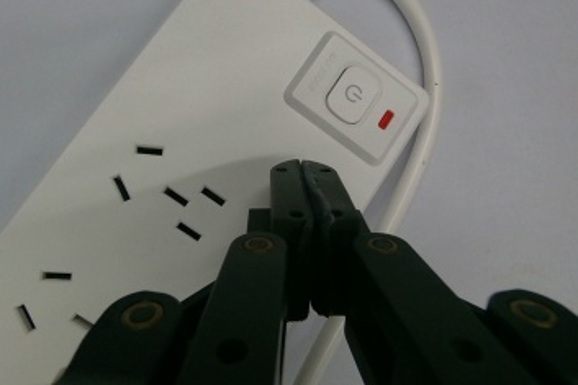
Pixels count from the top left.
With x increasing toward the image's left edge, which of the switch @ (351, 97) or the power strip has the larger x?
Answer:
the power strip
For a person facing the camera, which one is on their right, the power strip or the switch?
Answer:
the power strip
